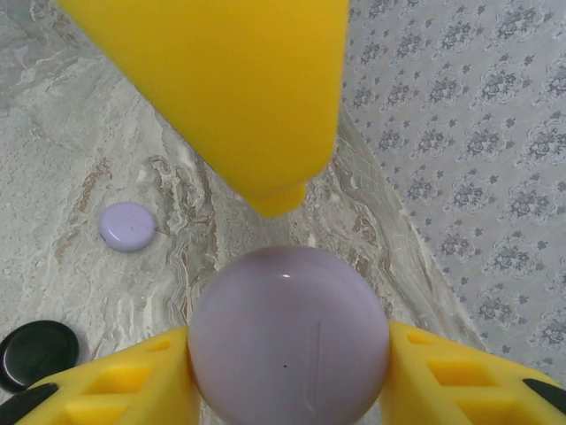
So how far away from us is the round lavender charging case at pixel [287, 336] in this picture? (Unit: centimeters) 7.5 cm.
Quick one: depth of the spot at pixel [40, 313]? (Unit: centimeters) 26.2 cm.
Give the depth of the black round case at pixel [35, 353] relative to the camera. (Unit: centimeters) 23.8 cm.
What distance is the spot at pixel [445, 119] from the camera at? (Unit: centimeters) 58.9 cm.
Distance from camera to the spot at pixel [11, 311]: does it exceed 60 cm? No.
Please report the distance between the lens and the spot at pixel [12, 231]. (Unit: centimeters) 28.3 cm.
